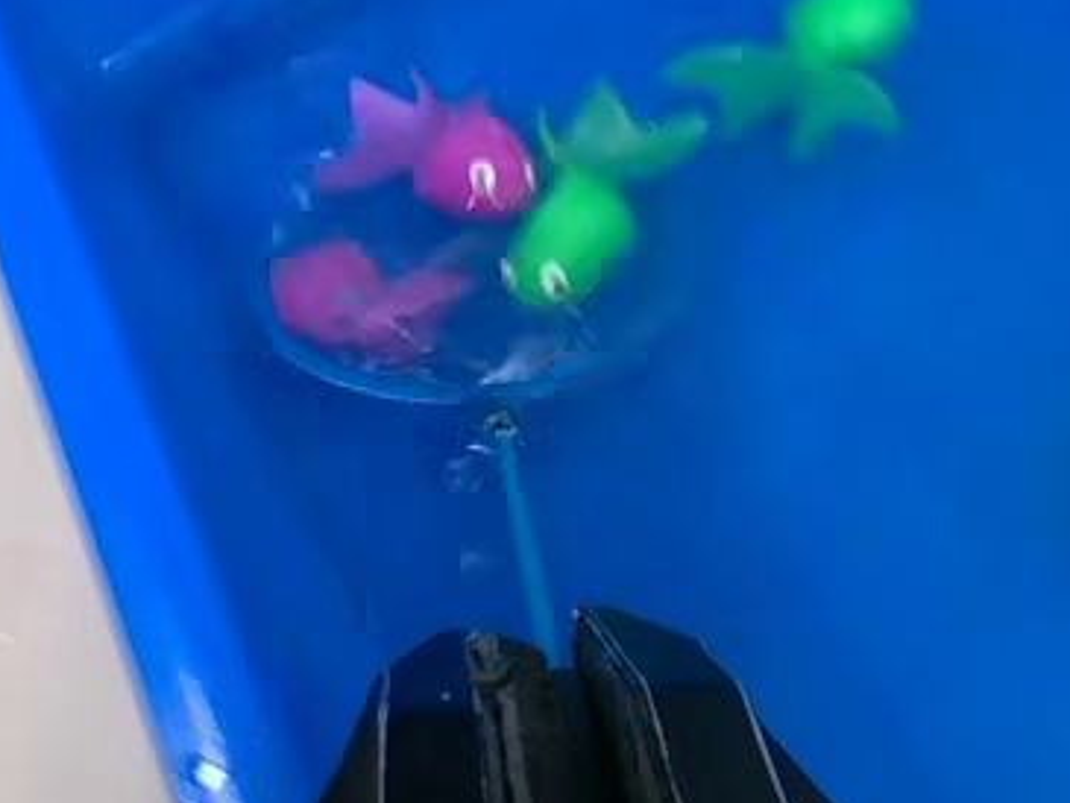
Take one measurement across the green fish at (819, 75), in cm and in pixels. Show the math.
Physical size ≈ 3.3 cm
Edges: (726, 130), (913, 20)
Size in the image = sqrt((913 - 726)^2 + (130 - 20)^2) = 217 px
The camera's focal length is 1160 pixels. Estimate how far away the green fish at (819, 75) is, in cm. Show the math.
Distance = focal length * physical size / size in the image = 1160 * 3.3 / 217 = 17.6 cm
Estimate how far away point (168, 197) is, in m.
0.194
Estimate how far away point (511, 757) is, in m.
0.070
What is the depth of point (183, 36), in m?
0.201
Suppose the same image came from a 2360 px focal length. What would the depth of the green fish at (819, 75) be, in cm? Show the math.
Distance = focal length * physical size / size in the image = 2360 * 3.3 / 217 = 35.9 cm
